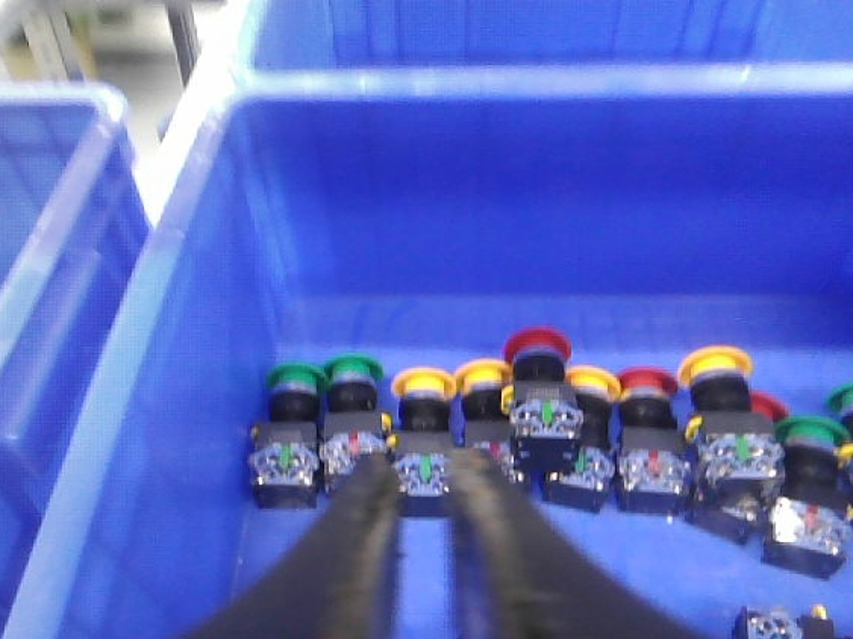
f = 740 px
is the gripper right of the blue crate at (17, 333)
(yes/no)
yes

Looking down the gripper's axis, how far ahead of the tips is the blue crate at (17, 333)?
170 millimetres forward.

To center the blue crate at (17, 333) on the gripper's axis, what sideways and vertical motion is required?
149 millimetres left and 28 millimetres down.

